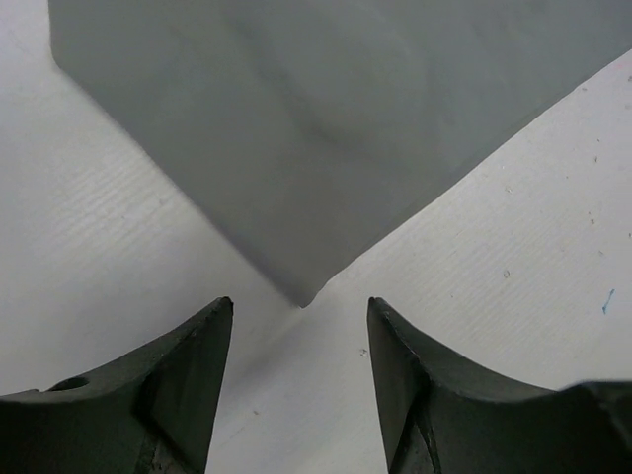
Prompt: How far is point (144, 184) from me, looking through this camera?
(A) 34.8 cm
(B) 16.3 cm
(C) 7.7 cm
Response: B

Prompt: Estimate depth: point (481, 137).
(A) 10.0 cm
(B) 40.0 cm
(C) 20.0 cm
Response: C

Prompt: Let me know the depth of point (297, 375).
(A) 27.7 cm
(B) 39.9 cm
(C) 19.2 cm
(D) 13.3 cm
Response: C

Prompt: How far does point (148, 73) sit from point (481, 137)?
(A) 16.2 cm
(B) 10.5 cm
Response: A

